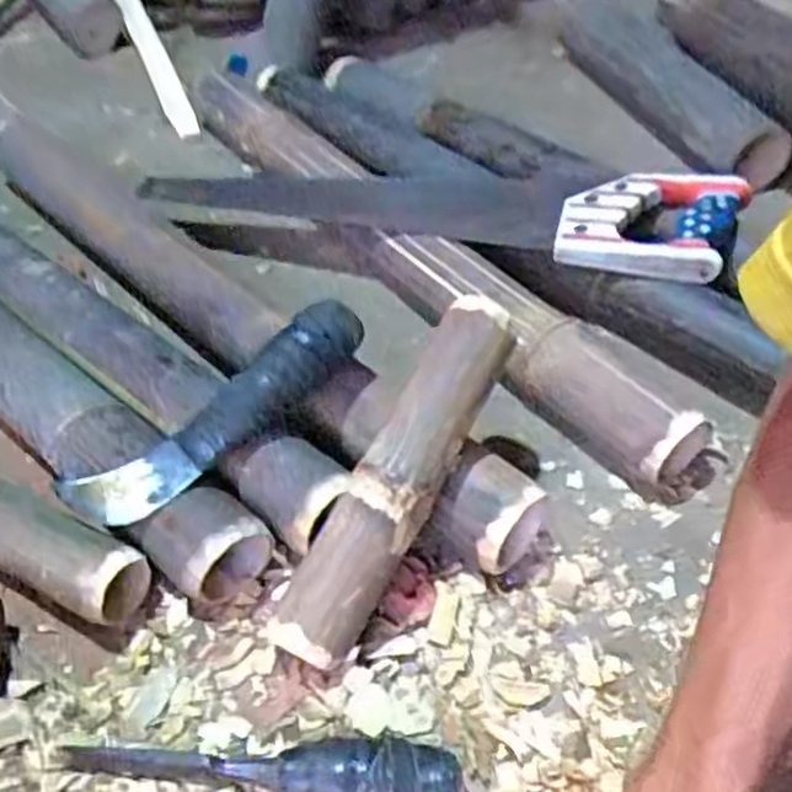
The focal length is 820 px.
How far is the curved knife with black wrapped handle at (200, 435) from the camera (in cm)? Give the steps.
Edges: (80, 515), (360, 319)
Actual size ≈ 21.3 cm
Apparent size = √((360 − 80)² + (515 − 319)²) = 342 px
Depth = focal length × actual size / apparent size = 820 × 21.3 / 342 = 51.1 cm
